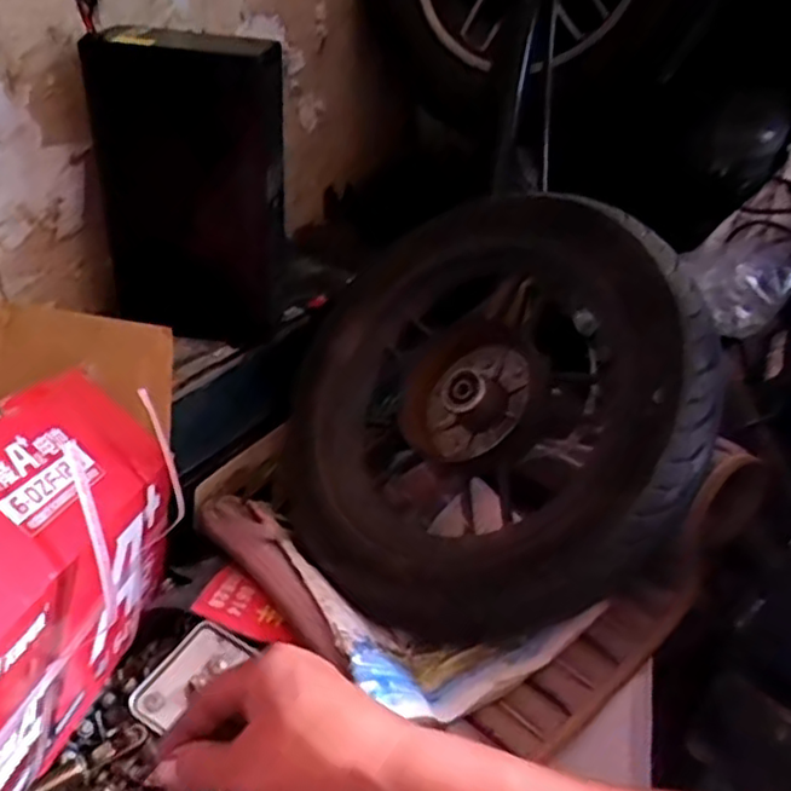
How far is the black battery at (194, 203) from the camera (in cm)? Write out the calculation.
Opposite edges: (179, 30), (186, 337)
True span: about 26.3 cm
Span in the image = sqrt((186 - 179)^2 + (337 - 30)^2) = 307 px
Focal length: about 760 px
Depth = focal length * true span / span in the image = 760 * 26.3 / 307 = 65.1 cm
